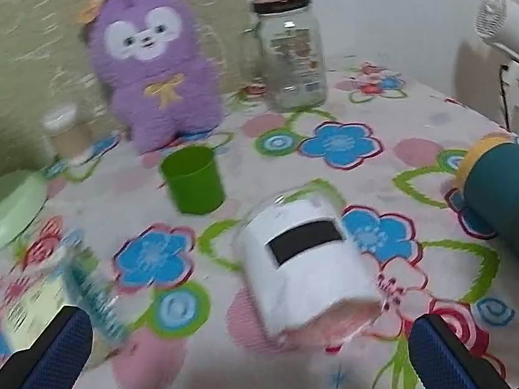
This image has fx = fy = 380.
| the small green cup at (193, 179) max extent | 67 millimetres |
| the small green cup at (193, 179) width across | 46 millimetres |
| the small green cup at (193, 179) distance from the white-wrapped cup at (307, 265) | 159 millimetres |
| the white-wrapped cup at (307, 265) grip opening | 66 millimetres |
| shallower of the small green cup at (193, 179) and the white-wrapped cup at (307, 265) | The white-wrapped cup |
